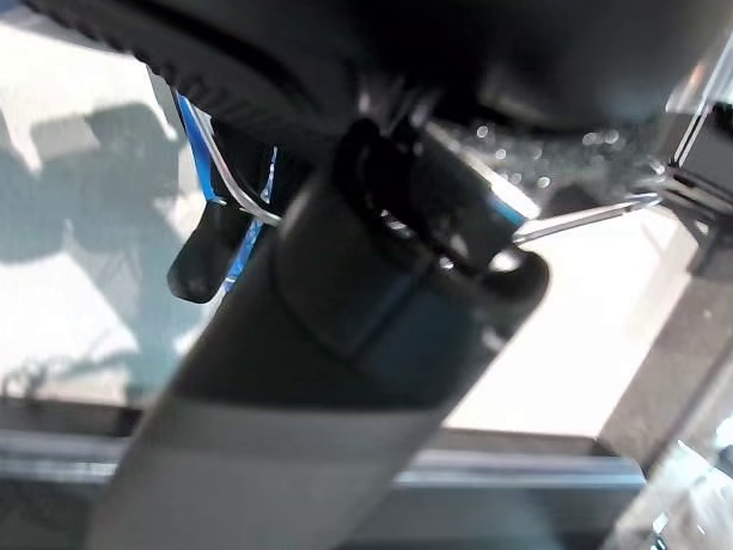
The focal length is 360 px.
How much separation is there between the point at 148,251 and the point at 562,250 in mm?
658

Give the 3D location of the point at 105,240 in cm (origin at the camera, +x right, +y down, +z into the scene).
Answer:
(-33.5, -4.4, 47.3)

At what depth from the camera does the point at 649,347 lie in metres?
0.771

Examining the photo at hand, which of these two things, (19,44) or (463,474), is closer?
(19,44)

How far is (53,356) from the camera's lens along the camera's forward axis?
0.502 meters

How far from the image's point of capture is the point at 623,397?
2.628 feet

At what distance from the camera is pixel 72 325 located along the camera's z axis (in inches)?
19.53

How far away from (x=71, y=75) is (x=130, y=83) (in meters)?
0.061

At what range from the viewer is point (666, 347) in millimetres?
742

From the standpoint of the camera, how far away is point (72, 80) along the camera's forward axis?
41.5 centimetres

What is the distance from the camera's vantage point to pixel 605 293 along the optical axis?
0.689 metres

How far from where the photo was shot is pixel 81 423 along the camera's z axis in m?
0.489

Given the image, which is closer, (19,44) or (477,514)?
(19,44)

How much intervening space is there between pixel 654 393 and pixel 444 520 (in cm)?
53.6

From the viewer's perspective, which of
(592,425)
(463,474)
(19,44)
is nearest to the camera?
(19,44)

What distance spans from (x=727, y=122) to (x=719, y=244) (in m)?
0.380

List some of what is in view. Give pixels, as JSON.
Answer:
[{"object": "wire handle", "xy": [239, 194]}]

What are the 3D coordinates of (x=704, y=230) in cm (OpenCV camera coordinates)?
(67.7, -9.0, 69.1)
